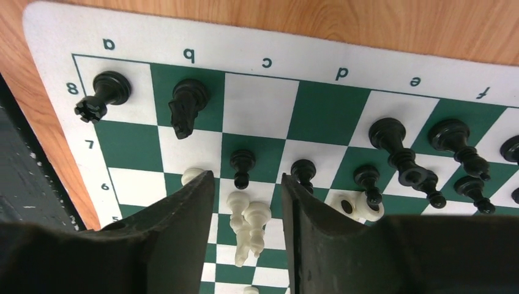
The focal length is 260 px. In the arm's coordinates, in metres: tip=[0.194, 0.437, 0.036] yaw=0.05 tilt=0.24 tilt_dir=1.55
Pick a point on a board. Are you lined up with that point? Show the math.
Board: at (303, 90)
Going straight down, the gripper lands at: (246, 173)
Gap right in the image ~ 0.030 m
Gap up in the image ~ 0.046 m
Image right, in the arm's axes = (cos(yaw), sin(yaw)) = (cos(0.05), sin(0.05)) = (0.999, 0.050)
Image up, in the arm's axes = (-sin(yaw), cos(yaw)) = (-0.050, 0.999)
Move = gap right * image right + gap up * image up = 0.030 * (0.999, 0.050) + 0.046 * (-0.050, 0.999) = (0.028, 0.047) m
Goal = tip + move = (0.194, 0.437) + (0.028, 0.047) = (0.222, 0.484) m
Length of the move = sqrt(0.028**2 + 0.047**2) = 0.055 m
Lined up (within 0.02 m)? 0.055 >= 0.02, so no
